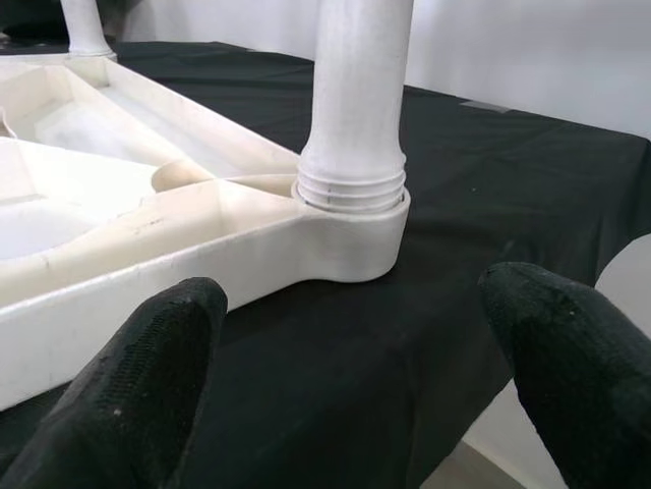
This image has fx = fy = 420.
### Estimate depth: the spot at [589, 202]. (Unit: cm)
33.4

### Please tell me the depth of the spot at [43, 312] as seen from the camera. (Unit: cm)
12.4

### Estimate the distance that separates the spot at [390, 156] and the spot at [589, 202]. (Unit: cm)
23.6

